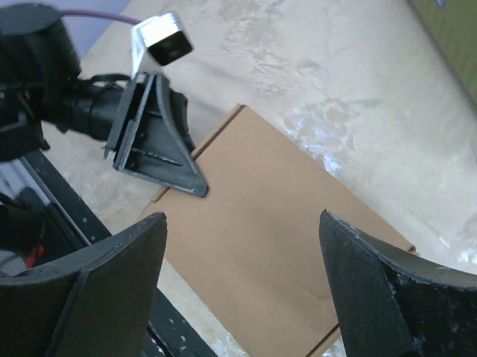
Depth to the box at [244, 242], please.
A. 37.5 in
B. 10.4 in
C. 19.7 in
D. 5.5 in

B

